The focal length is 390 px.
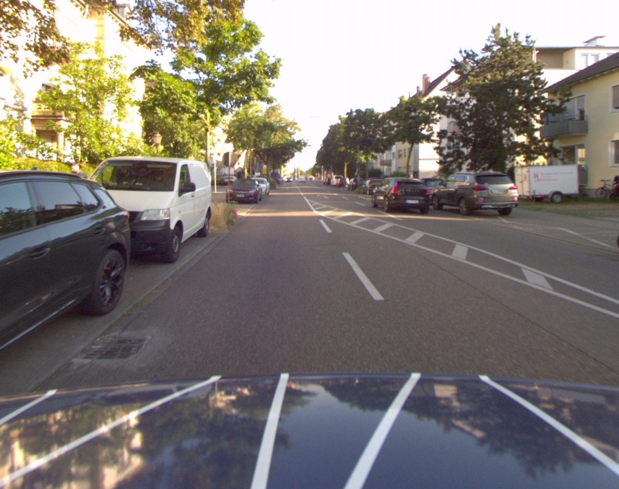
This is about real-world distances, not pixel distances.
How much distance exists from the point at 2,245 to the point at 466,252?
8360 millimetres

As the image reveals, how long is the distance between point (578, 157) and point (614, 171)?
3.17 metres

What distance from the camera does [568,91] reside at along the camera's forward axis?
849 inches

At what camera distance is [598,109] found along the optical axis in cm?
2365

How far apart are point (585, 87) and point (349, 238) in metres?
23.6

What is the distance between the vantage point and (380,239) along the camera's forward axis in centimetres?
1019

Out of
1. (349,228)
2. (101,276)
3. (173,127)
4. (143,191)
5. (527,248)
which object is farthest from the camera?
(173,127)

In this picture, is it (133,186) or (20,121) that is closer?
(133,186)

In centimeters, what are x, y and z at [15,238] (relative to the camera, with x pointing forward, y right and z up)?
(303, -239, 5)

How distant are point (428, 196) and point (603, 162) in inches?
611

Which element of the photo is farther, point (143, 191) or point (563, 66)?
point (563, 66)

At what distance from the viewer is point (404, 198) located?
51.0ft

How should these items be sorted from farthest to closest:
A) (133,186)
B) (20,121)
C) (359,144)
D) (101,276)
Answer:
1. (359,144)
2. (20,121)
3. (133,186)
4. (101,276)

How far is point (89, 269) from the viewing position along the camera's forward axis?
3.87 meters

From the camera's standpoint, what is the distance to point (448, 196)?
17.6m

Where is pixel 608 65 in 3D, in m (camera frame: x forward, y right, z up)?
(23.09, 17.96, 10.79)

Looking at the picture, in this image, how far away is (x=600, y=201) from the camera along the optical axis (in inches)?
892

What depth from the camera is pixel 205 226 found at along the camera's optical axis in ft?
32.0

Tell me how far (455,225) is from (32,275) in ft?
43.8

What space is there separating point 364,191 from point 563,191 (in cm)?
1768

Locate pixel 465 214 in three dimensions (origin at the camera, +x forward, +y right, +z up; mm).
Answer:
(16248, 6283, 1310)

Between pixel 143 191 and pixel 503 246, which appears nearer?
pixel 143 191

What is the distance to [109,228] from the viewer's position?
433 centimetres
